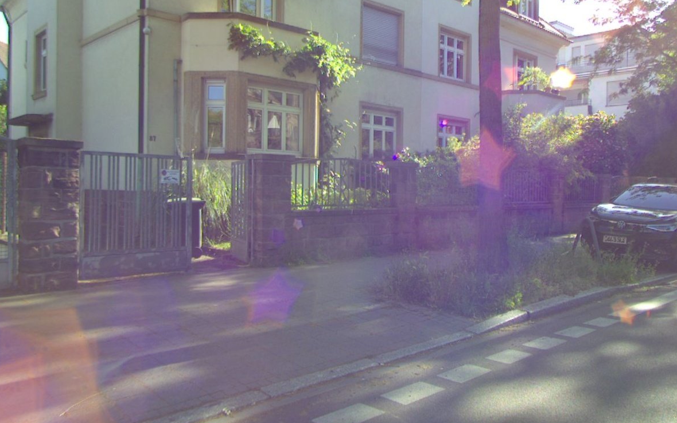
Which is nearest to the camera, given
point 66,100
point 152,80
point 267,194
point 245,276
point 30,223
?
point 30,223

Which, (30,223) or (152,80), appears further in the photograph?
(152,80)

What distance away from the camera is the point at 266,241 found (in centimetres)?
930

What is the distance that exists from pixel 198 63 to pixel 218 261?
556 cm

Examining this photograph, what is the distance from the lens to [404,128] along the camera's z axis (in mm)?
19148

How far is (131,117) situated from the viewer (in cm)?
1365

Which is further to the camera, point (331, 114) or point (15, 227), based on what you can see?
point (331, 114)

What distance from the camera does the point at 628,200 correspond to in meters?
11.8

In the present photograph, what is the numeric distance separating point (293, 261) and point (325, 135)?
7.66 m

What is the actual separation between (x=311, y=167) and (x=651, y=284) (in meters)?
8.22

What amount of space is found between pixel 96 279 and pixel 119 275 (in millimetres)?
402

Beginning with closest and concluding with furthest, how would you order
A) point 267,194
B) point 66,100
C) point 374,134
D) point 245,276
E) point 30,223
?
point 30,223 → point 245,276 → point 267,194 → point 66,100 → point 374,134

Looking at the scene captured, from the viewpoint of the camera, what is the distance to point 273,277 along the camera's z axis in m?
8.17

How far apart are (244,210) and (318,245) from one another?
4.67 feet

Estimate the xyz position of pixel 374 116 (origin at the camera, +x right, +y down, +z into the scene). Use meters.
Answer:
(1.16, -3.00, 18.41)

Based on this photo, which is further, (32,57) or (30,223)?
(32,57)

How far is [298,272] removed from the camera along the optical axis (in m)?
8.60

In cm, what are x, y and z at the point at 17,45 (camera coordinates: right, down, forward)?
(-1202, -599, 2108)

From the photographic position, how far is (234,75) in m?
13.2

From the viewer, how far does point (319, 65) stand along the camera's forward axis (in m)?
14.5

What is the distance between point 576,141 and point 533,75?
156 inches

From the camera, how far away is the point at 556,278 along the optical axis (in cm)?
823

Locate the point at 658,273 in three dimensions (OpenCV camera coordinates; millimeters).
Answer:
(5633, 1053, 10096)
